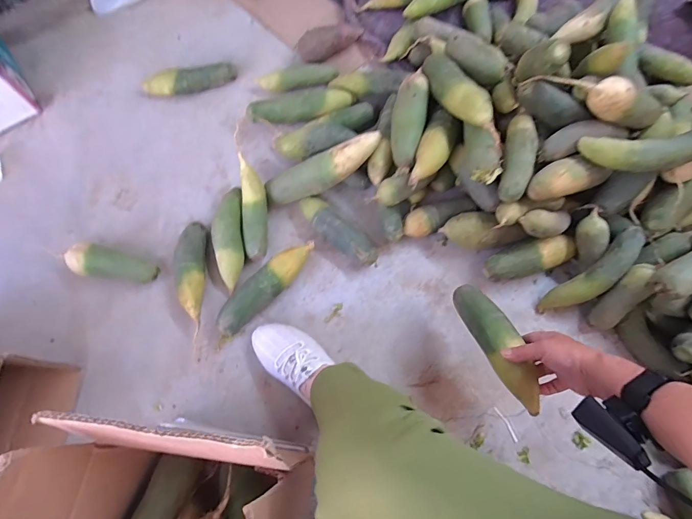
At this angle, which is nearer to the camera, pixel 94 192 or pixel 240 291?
pixel 240 291

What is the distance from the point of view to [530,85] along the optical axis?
0.69m

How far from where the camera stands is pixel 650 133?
2.392ft

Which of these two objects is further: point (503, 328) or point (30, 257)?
point (30, 257)

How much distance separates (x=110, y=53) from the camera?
104.6cm

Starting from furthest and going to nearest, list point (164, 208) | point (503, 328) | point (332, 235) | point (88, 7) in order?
point (88, 7)
point (164, 208)
point (332, 235)
point (503, 328)

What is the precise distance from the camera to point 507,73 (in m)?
0.77

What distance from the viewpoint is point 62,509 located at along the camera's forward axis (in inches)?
14.07

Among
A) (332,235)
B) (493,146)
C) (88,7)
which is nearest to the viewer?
(493,146)

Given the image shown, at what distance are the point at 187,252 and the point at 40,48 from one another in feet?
2.62

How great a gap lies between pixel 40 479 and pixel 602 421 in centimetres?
52.3

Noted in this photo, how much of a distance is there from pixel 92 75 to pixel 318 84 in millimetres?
594

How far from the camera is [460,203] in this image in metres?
0.78

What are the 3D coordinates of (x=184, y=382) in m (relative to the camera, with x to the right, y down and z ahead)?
(-0.296, 0.227, 0.722)

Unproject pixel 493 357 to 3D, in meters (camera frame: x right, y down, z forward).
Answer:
(0.208, 0.138, 0.555)

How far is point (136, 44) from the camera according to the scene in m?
1.06

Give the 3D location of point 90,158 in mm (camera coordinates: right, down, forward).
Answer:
(-596, -236, 918)

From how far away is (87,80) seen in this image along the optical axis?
1.01 meters

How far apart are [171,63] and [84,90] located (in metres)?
0.23

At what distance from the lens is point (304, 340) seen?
69.3 cm

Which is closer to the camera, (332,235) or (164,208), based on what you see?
(332,235)

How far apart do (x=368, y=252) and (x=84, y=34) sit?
39.71 inches

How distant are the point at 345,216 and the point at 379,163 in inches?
5.47
